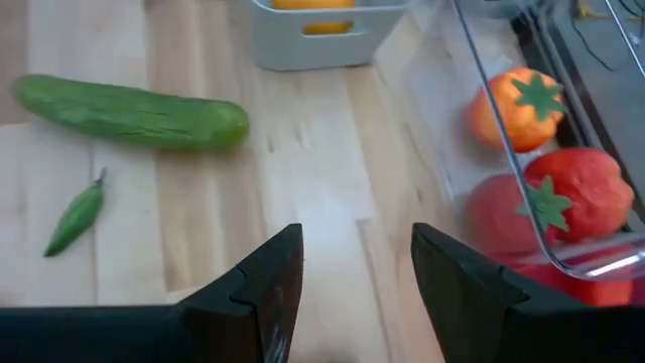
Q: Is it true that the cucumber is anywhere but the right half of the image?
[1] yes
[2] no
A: [1] yes
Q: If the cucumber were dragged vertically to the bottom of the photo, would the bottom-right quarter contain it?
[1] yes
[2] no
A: [2] no
